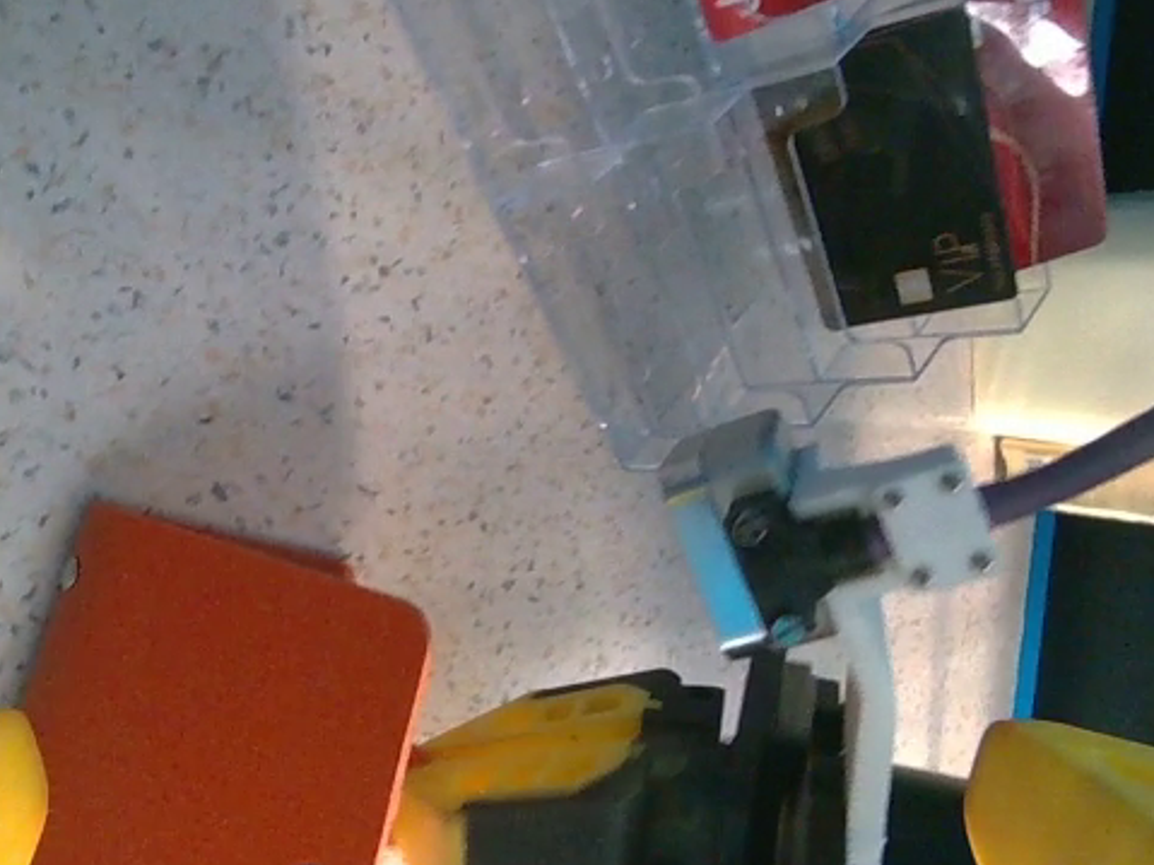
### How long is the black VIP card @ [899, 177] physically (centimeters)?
It measures roughly 8.1 cm.

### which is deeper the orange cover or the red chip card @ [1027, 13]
It would be the red chip card.

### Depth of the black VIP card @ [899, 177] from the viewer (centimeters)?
Depth: 25.3 cm.

